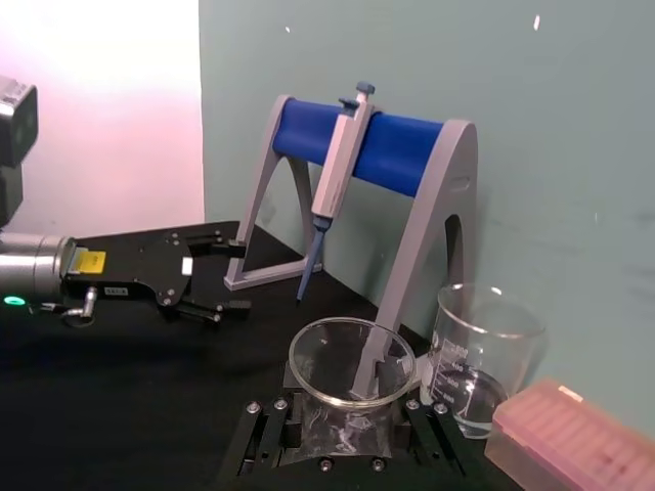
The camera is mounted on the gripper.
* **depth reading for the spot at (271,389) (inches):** 16
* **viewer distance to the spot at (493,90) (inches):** 15
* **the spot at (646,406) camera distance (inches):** 13
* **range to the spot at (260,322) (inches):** 20
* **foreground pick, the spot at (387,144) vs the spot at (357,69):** spot at (387,144)
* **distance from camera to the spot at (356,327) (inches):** 7
